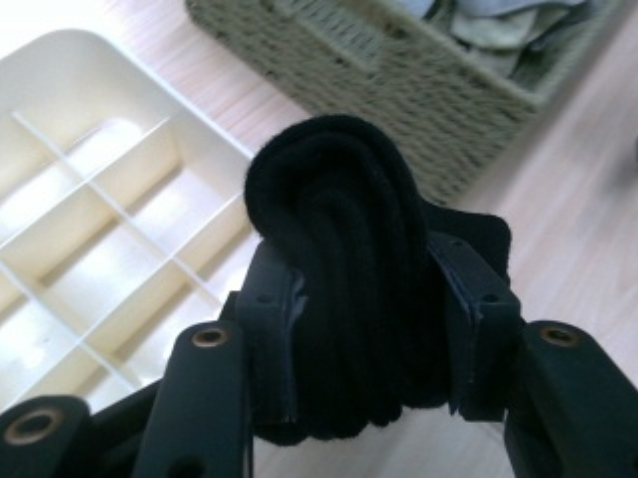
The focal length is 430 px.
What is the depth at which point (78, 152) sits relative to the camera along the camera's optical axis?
0.284 meters

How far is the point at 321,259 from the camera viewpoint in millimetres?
86

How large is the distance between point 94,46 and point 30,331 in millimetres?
163

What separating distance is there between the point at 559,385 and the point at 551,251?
0.283 metres

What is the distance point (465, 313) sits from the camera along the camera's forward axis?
0.246ft

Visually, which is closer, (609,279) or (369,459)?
(369,459)

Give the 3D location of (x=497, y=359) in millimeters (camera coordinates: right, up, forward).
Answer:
(31, -21, 74)

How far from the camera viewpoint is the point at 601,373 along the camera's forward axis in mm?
61

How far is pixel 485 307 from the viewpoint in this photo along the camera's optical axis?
0.072 meters

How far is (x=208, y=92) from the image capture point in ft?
1.043

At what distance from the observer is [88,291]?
0.831 feet

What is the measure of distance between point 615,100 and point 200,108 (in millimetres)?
348

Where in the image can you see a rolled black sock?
(349,269)

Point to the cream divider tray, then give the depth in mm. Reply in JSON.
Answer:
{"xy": [46, 230], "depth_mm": 227}

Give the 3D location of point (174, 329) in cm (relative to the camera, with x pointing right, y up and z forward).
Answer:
(-8.4, -5.3, 25.2)

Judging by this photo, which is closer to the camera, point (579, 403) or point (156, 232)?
point (579, 403)

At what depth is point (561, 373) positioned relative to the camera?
0.061 metres

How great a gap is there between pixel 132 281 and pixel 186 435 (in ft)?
0.749
